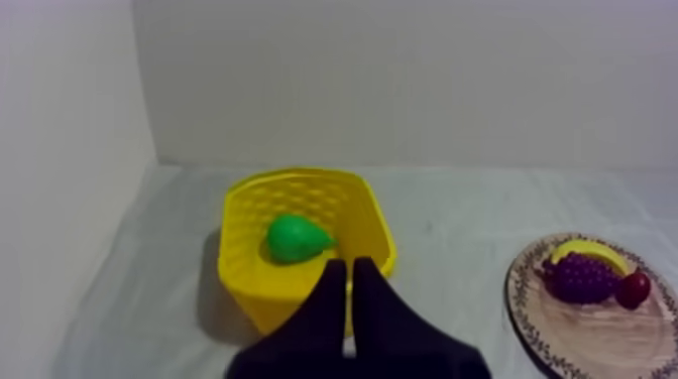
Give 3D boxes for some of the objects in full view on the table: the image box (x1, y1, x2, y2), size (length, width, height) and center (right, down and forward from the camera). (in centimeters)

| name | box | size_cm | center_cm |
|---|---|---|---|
| yellow plastic basket | [218, 168, 397, 335] | [23.9, 19.3, 11.2] | [-4.5, 8.3, 48.5] |

